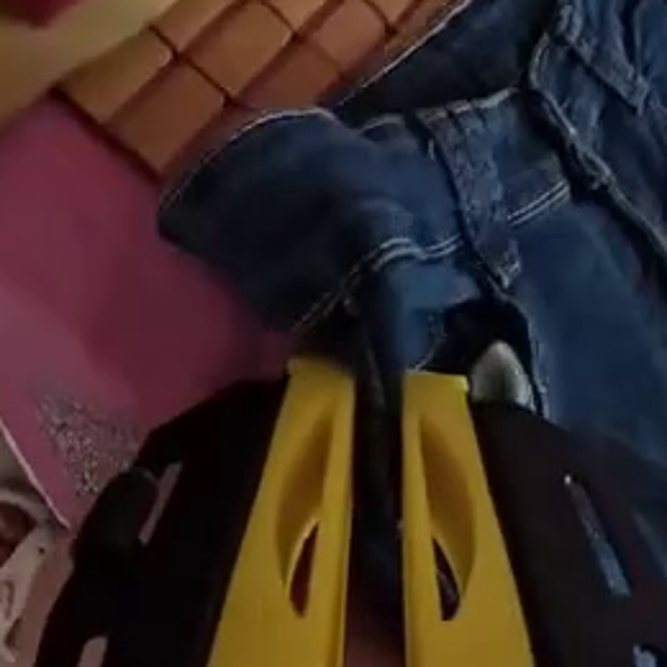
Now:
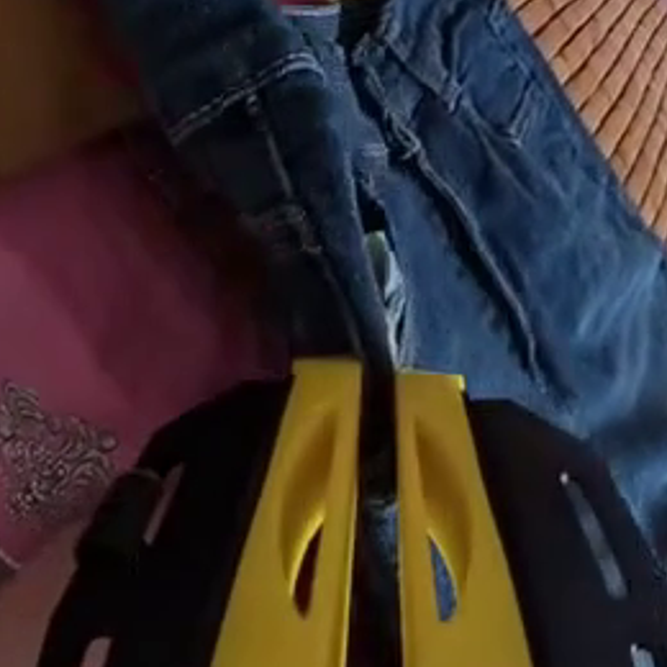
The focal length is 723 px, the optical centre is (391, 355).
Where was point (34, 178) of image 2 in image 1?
out of view
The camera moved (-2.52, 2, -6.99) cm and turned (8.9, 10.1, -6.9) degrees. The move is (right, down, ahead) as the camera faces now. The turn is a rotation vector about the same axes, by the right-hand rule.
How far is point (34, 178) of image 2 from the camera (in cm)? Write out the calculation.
In image 1: out of view, so can't triangulate
Depth by eye ≈ 27.5 cm
